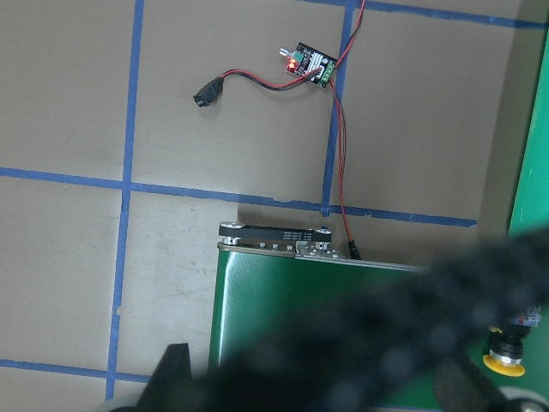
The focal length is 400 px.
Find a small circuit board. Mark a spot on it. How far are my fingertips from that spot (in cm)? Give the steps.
Where the fingertips would meet: pixel (307, 350), depth ≈ 16.0 cm
Small circuit board: pixel (305, 59), depth ≈ 45.4 cm
Forward = object depth − fingertip depth = 45.4 − 16.0 = 29.4 cm
Right of the fingertips ≈ 2.1 cm
Down from the fingertips ≈ -22.6 cm
Distance = √(forward² + right² + down²) = √(29.4² + 2.1² + (-22.6)²) = 37.1 cm
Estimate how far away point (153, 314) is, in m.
0.488
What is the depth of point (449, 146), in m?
0.471
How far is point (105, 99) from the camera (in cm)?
46.3
